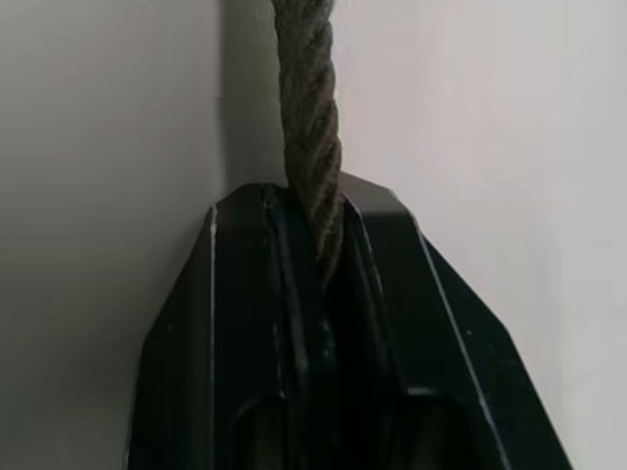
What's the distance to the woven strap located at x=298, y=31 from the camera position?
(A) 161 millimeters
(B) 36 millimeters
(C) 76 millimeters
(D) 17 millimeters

C

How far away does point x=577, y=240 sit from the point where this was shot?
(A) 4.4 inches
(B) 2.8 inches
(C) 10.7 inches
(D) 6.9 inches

A

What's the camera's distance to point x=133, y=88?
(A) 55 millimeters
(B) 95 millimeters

B

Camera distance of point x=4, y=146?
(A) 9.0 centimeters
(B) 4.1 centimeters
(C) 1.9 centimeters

A

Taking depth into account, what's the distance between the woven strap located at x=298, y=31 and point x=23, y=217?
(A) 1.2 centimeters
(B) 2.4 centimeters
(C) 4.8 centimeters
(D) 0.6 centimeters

C

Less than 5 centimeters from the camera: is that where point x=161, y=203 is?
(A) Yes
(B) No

B

